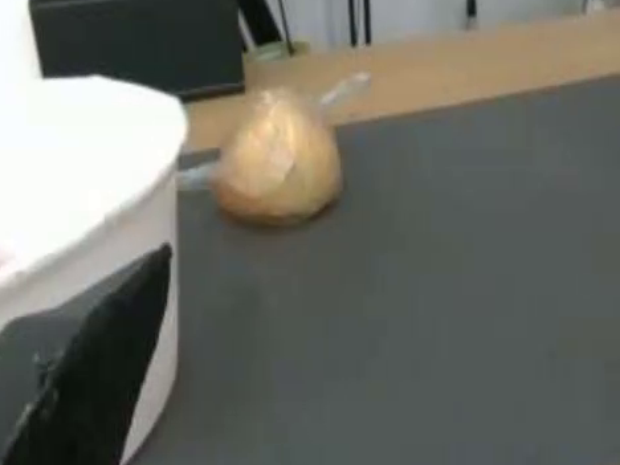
As the crow flies, point (504, 390) to the mat at (525, 247) is 5 inches.
Seen from the camera, the mat at (525, 247) lies at a depth of 15 inches.
Point (379, 19) and point (615, 19) sit about 101 inches from each other.
From the viewpoint of this photo, point (533, 192) is 18 inches away.
The vector from point (582, 406) to point (43, 431) has a length of 10 inches.
The range from the camera to point (504, 390) is 11 inches.
